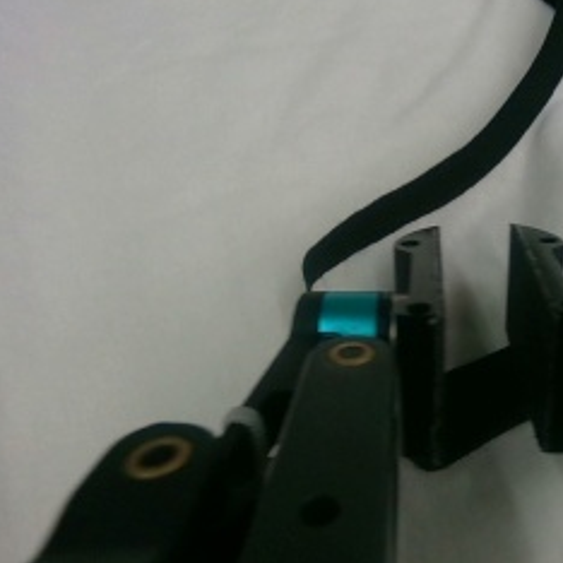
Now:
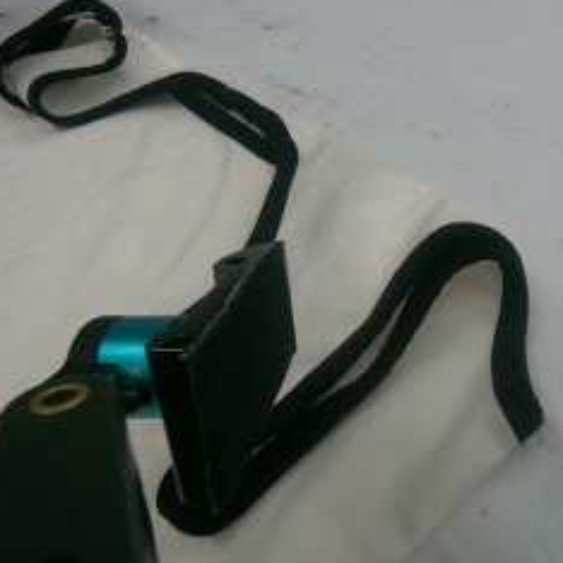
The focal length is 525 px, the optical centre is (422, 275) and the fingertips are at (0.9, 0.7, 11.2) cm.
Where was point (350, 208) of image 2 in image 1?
out of view
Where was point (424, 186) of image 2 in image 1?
out of view
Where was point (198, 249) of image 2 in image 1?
[447, 92]
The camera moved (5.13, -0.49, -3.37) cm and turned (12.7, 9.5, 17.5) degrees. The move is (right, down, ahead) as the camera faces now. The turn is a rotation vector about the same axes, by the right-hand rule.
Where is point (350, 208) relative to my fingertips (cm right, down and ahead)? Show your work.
In image 1: out of view, so can't triangulate
Depth by eye ≈ 19.4 cm
Right of the camera = (x − centre x) × depth / focal length = (350 − 422) × 19.4 / 525 = -2.7 cm
Down from the camera = (y − centre y) × depth / focal length = (208 − 275) × 19.4 / 525 = -2.5 cm
Offset = (right, down, depth) − fingertips = (-2.7, -2.5, 19.4) − (0.9, 0.7, 11.2) = (-3.6, -3.2, 8.2) cm
Between the fingers? no
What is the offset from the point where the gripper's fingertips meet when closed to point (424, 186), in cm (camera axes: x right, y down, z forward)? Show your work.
In image 1: out of view, so can't triangulate
Depth by eye ≈ 20.1 cm
Right of the camera = (x − centre x) × depth / focal length = (424 − 422) × 20.1 / 525 = 0.1 cm
Down from the camera = (y − centre y) × depth / focal length = (186 − 275) × 20.1 / 525 = -3.4 cm
Offset = (right, down, depth) − fingertips = (0.1, -3.4, 20.1) − (0.9, 0.7, 11.2) = (-0.8, -4.1, 8.9) cm
Between the fingers? no
